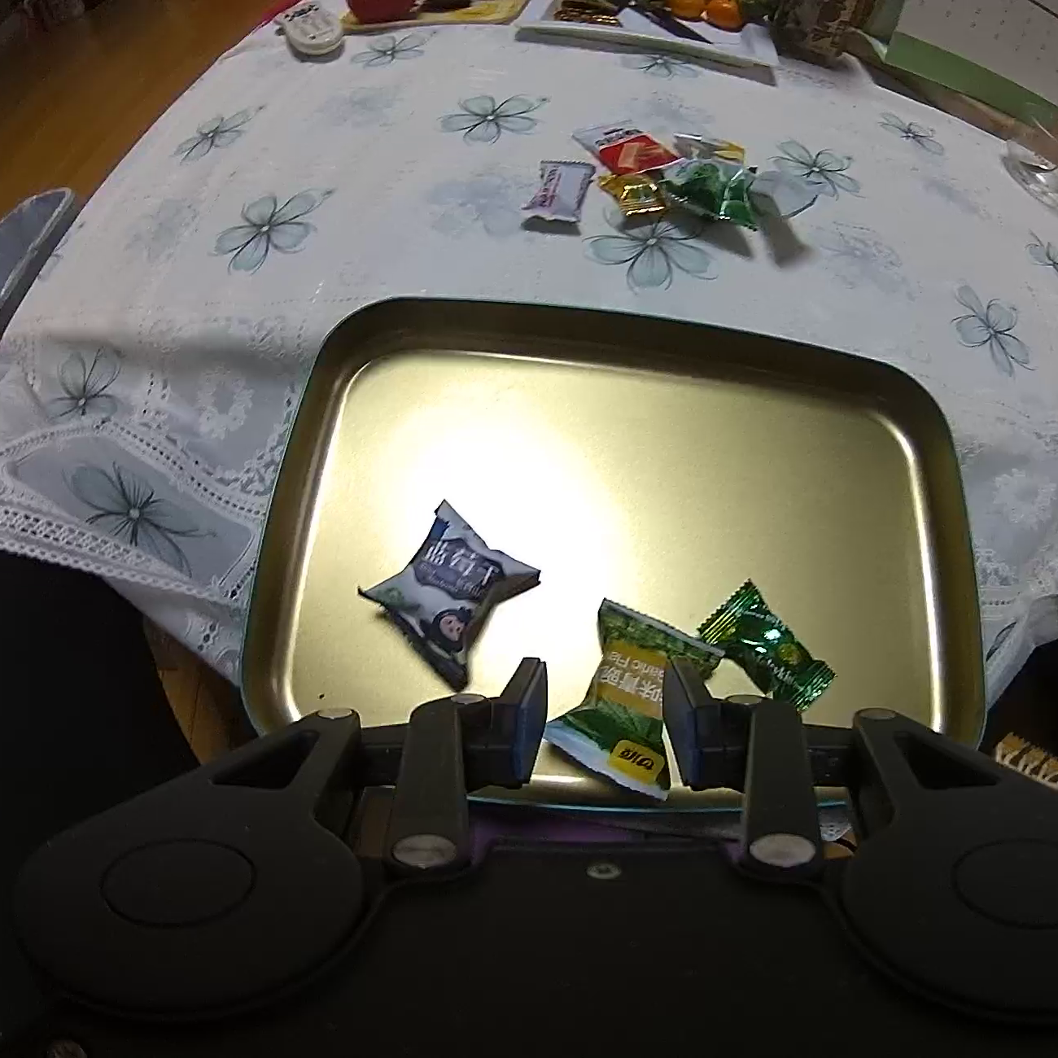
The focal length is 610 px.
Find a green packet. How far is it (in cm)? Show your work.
Location: (611, 732)
Opposite edges: (600, 773), (667, 625)
Size in pixels = √((667 - 600)² + (773 - 625)²) = 162 px
Actual size ≈ 6.2 cm
Distance = focal length × actual size / size in pixels = 610 × 6.2 / 162 = 23.3 cm
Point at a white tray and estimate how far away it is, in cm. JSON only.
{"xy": [752, 45], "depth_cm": 43.6}
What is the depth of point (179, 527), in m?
0.24
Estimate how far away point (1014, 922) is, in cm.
4.1
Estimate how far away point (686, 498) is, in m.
0.27
